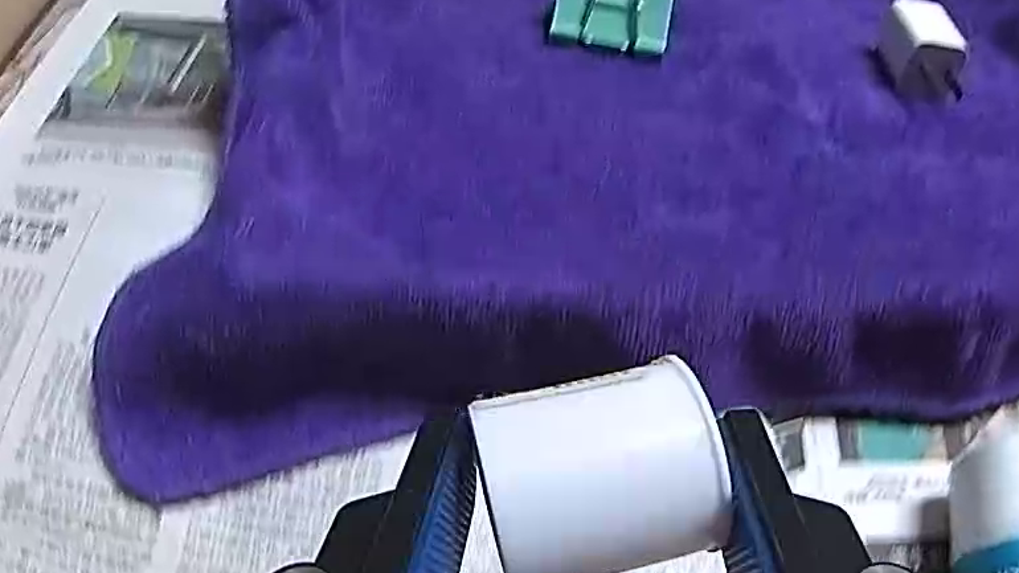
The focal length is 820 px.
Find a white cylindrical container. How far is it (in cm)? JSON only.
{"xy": [606, 474], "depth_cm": 11.0}
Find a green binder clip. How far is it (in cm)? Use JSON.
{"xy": [614, 13], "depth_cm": 27.9}
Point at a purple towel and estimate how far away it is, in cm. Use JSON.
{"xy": [453, 211], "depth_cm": 22.2}
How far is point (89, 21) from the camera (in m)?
0.262
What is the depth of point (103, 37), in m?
0.258
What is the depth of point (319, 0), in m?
0.226
